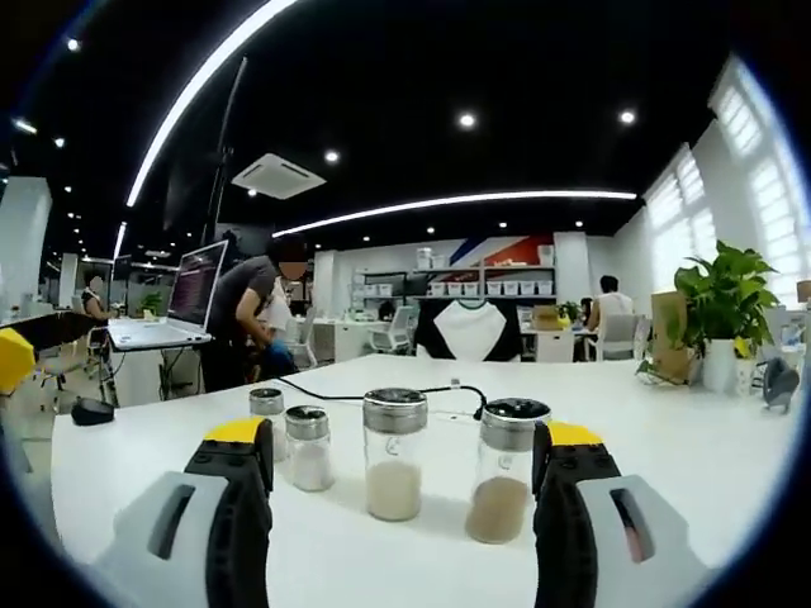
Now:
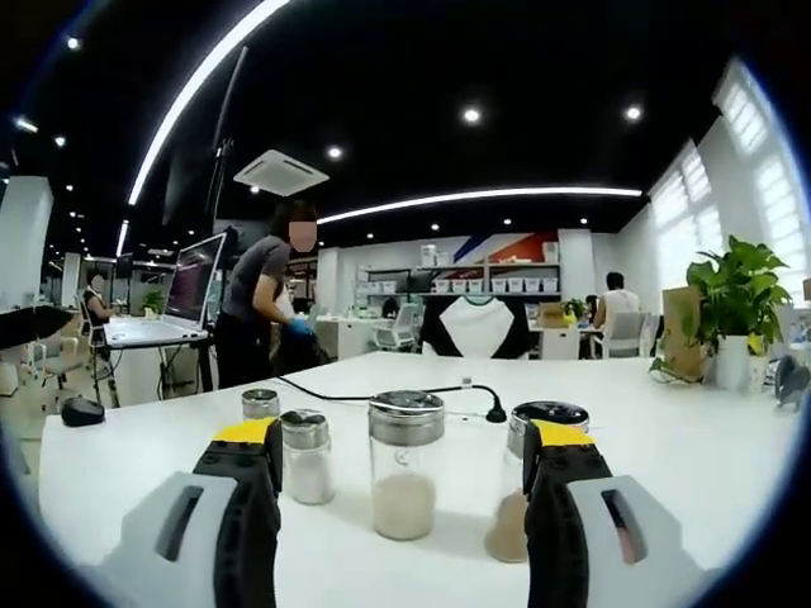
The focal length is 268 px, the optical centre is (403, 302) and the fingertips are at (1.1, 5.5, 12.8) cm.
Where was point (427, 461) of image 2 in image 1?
[414, 451]
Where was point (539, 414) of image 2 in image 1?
[509, 410]
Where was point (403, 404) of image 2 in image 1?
[392, 399]
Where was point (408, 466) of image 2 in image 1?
[398, 456]
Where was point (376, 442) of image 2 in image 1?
[370, 433]
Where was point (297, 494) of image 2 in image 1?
[298, 482]
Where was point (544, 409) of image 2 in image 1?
[512, 405]
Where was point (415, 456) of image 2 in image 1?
[403, 447]
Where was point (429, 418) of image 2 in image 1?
[414, 410]
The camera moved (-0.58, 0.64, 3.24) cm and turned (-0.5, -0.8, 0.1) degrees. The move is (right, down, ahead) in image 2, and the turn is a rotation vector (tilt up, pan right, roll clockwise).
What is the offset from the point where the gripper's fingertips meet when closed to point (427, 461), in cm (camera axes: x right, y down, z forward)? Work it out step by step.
Match in image 1: (414, 451)
Lens distortion: too large to triangulate
Depth by eye ≈ 15.5 cm
Right of the camera ≈ 1.6 cm
Down from the camera ≈ 10.6 cm
From the fingertips = (right, down, depth) − fingertips = (1.6, 10.6, 15.5) − (1.1, 5.5, 12.8) = (0.5, 5.1, 2.7) cm
If I closed now, would that point be between the fingertips? no
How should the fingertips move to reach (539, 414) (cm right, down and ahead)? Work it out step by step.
Match in image 1: (509, 410)
Lens distortion: too large to triangulate
Depth by eye ≈ 13.9 cm
Right of the camera ≈ 8.4 cm
Down from the camera ≈ 6.9 cm
From the fingertips = (right, down, depth) − fingertips = (8.4, 6.9, 13.9) − (1.1, 5.5, 12.8) = (7.3, 1.4, 1.1) cm
If I closed now, would that point be between the fingertips? no
